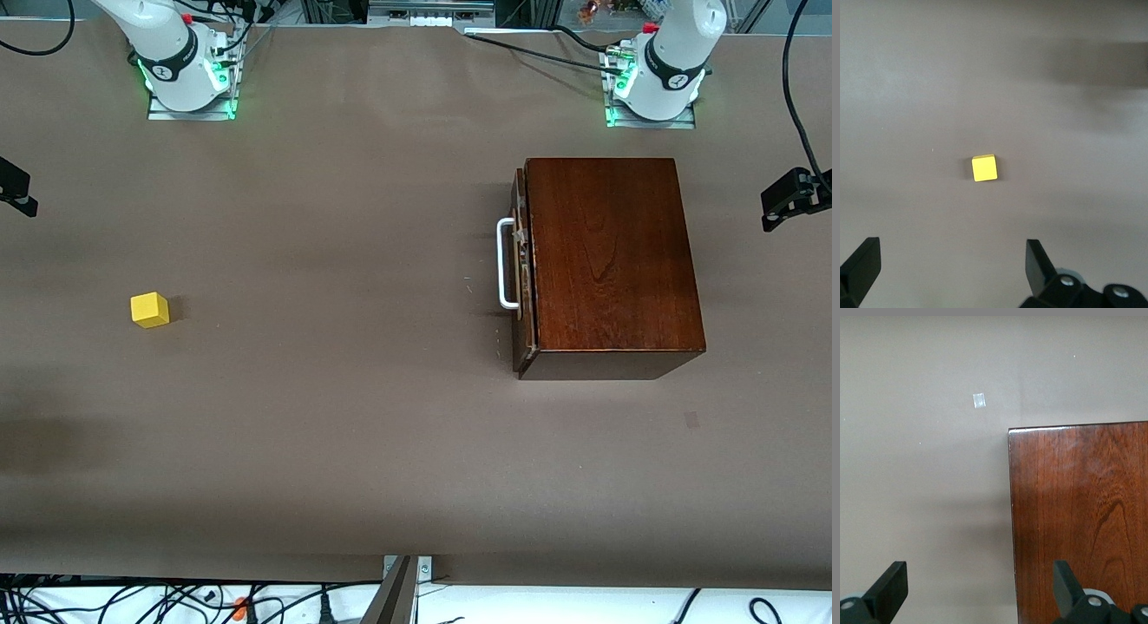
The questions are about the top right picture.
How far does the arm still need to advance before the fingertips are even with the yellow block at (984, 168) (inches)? Approximately 14.6in.
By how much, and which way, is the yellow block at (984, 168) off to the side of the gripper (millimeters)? Right: 40mm.
